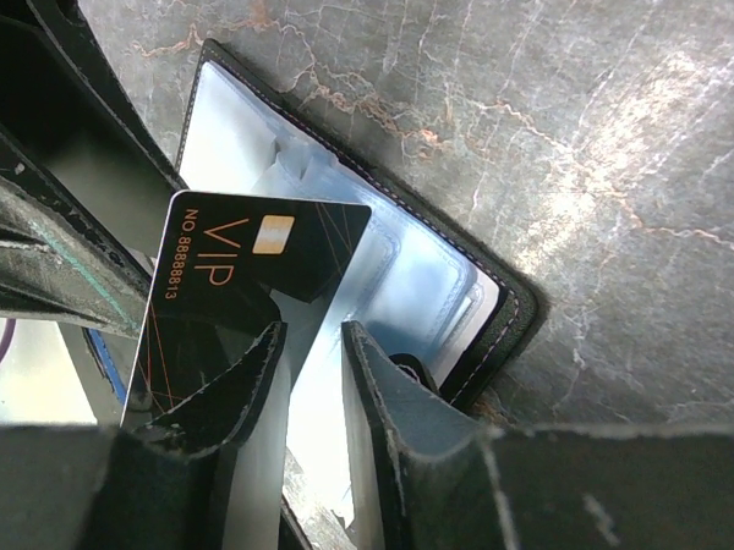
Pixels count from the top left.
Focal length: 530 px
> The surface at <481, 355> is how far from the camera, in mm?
About 125 millimeters
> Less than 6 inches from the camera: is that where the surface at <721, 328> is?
Yep
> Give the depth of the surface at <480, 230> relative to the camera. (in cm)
About 12.8 centimeters
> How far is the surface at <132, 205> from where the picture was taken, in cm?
About 14.6 centimeters
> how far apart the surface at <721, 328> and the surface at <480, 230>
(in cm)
About 5.0 centimeters
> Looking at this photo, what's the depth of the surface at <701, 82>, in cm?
About 9.5 centimeters
